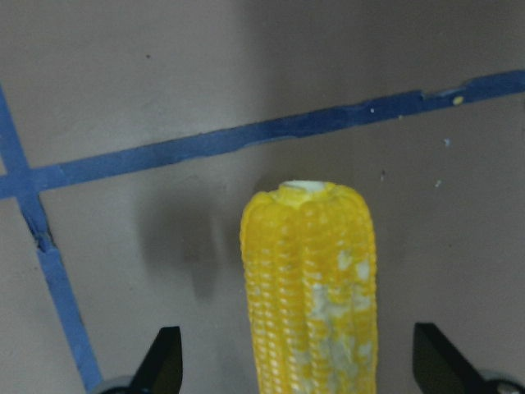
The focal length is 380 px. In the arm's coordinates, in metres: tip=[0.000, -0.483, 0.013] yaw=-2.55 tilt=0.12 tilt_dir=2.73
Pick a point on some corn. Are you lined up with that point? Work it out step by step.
Corn: pixel (308, 246)
Spot straight below the gripper: (294, 335)
Offset right in the picture ≈ 0.003 m
Offset up in the picture ≈ 0.045 m
Picture right, in the arm's axes = (cos(yaw), sin(yaw)) = (cos(-2.55), sin(-2.55)) = (-0.830, -0.558)
Picture up, in the arm's axes = (-sin(yaw), cos(yaw)) = (0.558, -0.830)
Move = offset right * picture right + offset up * picture up = 0.003 * (-0.830, -0.558) + 0.045 * (0.558, -0.830) = (0.023, -0.039) m
New position = tip + move = (0.000, -0.483) + (0.023, -0.039) = (0.023, -0.522) m
Distance to move = sqrt(0.023^2 + (-0.039)^2) = 0.045 m
Lined up (within 0.02 m)? 0.045 >= 0.02, so no
